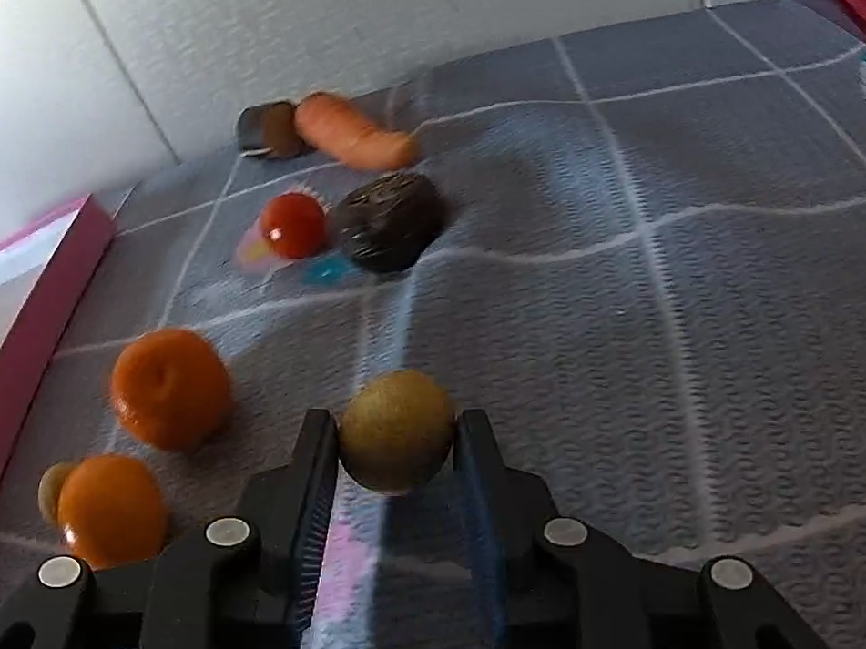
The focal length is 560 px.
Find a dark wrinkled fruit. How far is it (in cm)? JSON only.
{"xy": [383, 226], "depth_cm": 19.7}
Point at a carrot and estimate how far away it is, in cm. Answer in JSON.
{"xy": [327, 118], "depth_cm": 27.9}
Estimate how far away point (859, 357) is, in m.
0.112
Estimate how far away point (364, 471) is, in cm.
11.3
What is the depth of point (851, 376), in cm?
10.9
